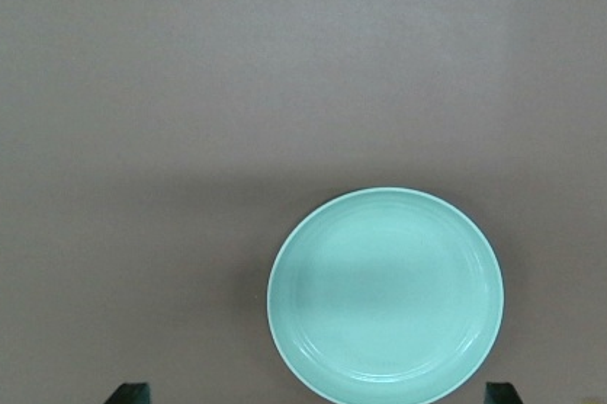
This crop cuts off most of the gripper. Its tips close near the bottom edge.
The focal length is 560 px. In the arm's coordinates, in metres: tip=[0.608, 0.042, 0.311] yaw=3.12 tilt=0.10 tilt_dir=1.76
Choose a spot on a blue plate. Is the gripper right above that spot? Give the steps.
Blue plate: pixel (386, 300)
Where the gripper would land: (333, 185)
Error right in the picture ≈ 0.044 m
Error up in the picture ≈ -0.103 m
Picture right, in the arm's axes = (cos(yaw), sin(yaw)) = (cos(3.12), sin(3.12)) = (-1.000, 0.022)
Picture up, in the arm's axes = (-sin(yaw), cos(yaw)) = (-0.022, -1.000)
Move = error right × picture right + error up × picture up = 0.044 × (-1.000, 0.022) + (-0.103) × (-0.022, -1.000) = (-0.042, 0.104) m
Goal = tip + move = (0.608, 0.042) + (-0.042, 0.104) = (0.566, 0.146) m
Length of the move = √((-0.042)² + 0.104²) = 0.112 m
Lined up (within 0.02 m)? 0.112 ≥ 0.02, so no
